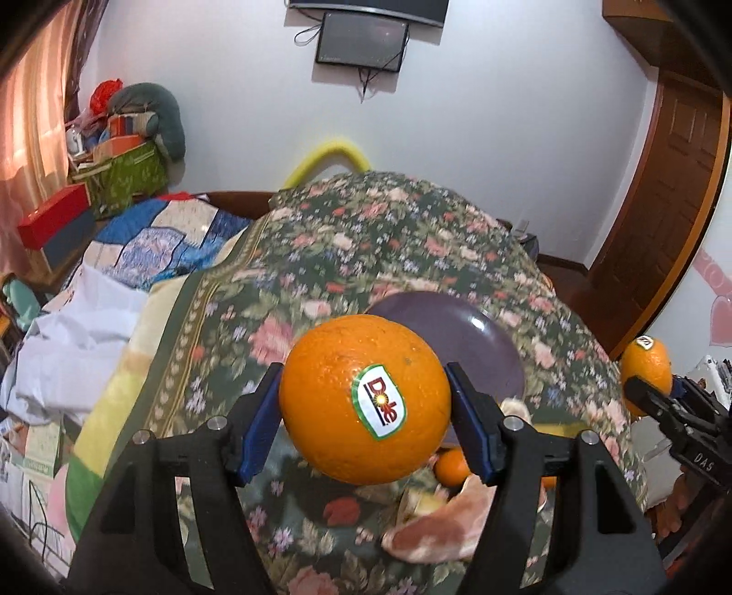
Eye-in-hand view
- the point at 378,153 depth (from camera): 134.9 cm
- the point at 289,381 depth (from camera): 8.6 cm
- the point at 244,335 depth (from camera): 25.9 cm
